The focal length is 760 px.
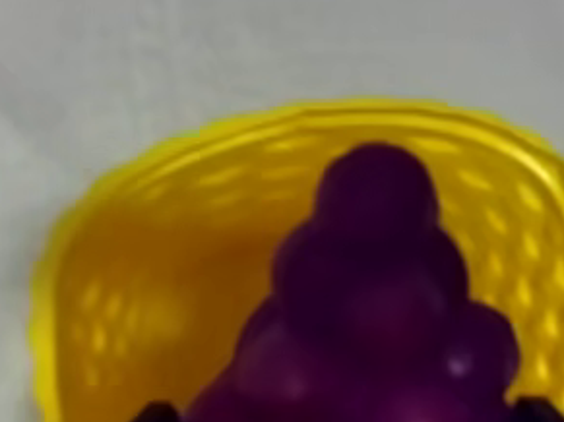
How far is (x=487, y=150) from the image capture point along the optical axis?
9.74 inches

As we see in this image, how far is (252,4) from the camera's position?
1.155ft

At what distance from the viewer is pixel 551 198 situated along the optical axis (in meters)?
0.240

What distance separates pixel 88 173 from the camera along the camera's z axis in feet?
1.075

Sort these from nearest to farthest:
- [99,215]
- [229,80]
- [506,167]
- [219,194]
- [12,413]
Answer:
[99,215]
[506,167]
[219,194]
[12,413]
[229,80]

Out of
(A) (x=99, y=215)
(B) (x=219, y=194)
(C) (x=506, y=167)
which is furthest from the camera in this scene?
(B) (x=219, y=194)

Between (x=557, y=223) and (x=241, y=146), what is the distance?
0.353 feet

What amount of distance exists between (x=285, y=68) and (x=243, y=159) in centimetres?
11.0

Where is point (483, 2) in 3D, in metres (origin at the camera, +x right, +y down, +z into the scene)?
(0.099, -0.106, 0.360)

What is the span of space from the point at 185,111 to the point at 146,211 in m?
0.106

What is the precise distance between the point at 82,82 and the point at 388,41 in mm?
145

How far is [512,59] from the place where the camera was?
35.3cm

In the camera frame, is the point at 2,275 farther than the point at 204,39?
No

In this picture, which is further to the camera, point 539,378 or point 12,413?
point 12,413

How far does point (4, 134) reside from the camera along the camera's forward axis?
1.081 feet

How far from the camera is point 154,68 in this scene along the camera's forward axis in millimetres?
341

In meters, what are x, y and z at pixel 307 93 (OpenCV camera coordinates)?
(0.011, -0.053, 0.342)

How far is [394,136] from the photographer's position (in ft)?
0.819

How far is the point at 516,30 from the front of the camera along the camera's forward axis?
35.7cm

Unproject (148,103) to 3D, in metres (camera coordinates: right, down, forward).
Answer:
(-0.061, -0.049, 0.337)

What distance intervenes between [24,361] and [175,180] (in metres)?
0.127

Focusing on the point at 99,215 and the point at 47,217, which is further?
the point at 47,217

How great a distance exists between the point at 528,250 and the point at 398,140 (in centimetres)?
6.2
